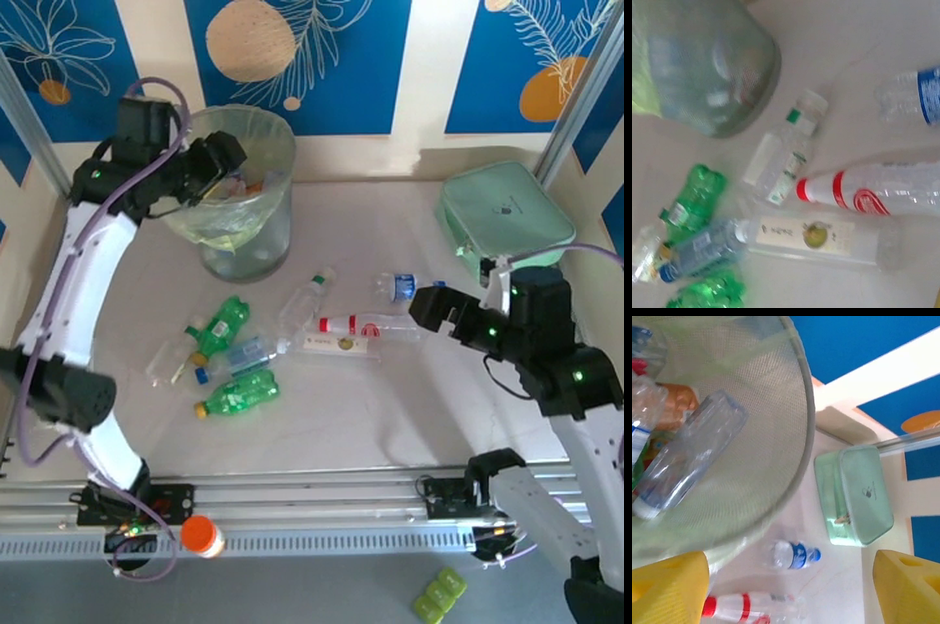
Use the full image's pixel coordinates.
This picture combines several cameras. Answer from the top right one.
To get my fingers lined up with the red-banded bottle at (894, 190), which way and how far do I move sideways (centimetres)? Maybe 12cm to the right.
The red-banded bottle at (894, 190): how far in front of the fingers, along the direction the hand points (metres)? Close to 0.21m.
